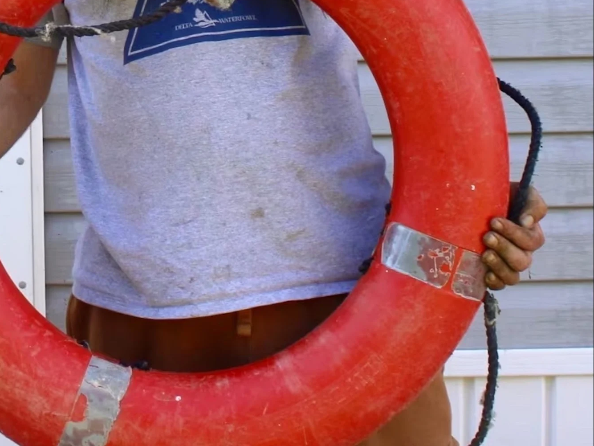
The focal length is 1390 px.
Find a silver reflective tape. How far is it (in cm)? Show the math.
Position in the image: (433, 261)
Endpoints: (384, 239), (486, 286)
Size in the image = sqrt((486 - 384)^2 + (286 - 239)^2) = 112 px
Physical size: about 12.6 cm
Distance = focal length * physical size / size in the image = 1390 * 12.6 / 112 = 156.4 cm
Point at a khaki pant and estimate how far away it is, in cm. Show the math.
Position in the image: (243, 350)
Endpoints: (69, 305), (449, 405)
Size in the image = sqrt((449 - 69)^2 + (405 - 305)^2) = 393 px
Physical size: about 47.3 cm
Distance = focal length * physical size / size in the image = 1390 * 47.3 / 393 = 167.3 cm
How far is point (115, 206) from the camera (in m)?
1.667
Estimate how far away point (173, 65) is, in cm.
159.2
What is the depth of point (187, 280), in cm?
160.0
